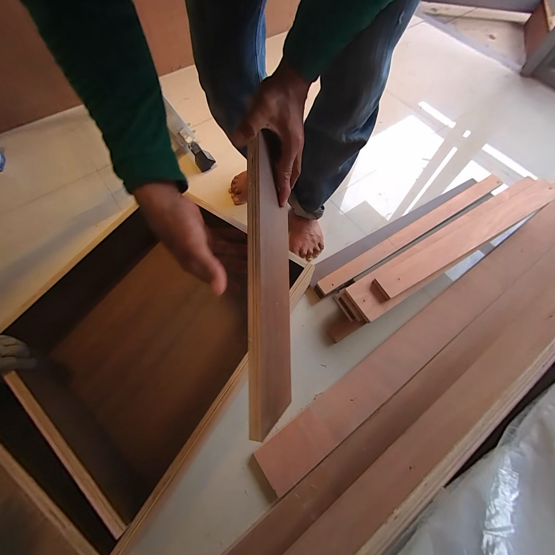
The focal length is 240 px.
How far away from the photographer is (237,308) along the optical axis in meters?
0.656

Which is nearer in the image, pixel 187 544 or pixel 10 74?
pixel 187 544

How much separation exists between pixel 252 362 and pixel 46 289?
562 millimetres

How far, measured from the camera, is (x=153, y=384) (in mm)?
575

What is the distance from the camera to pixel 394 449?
38.6cm

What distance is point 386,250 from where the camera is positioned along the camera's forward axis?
70.9 cm

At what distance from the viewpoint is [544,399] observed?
31.0cm

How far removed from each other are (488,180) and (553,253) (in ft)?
0.985

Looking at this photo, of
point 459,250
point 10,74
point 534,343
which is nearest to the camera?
point 534,343

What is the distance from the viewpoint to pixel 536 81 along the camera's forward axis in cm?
108.1

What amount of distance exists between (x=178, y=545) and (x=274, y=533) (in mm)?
195

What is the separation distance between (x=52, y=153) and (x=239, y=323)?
928mm

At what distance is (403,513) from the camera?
0.278 m

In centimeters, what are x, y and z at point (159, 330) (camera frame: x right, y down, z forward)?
(-31.7, 14.2, 64.1)

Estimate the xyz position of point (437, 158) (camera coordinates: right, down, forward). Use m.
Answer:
(1.527, -1.139, 2.289)

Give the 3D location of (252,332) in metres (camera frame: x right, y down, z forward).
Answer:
(-0.033, 0.071, 0.312)

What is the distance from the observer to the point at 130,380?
1.907ft

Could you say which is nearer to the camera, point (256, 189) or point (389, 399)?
point (256, 189)

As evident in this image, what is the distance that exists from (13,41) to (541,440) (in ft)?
5.179

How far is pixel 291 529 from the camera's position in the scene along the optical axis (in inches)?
18.24

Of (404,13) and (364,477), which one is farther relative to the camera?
(364,477)

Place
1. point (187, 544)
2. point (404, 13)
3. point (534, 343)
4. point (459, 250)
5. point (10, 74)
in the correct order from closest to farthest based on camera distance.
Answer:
1. point (404, 13)
2. point (534, 343)
3. point (187, 544)
4. point (459, 250)
5. point (10, 74)

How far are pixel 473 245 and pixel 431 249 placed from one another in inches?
4.78
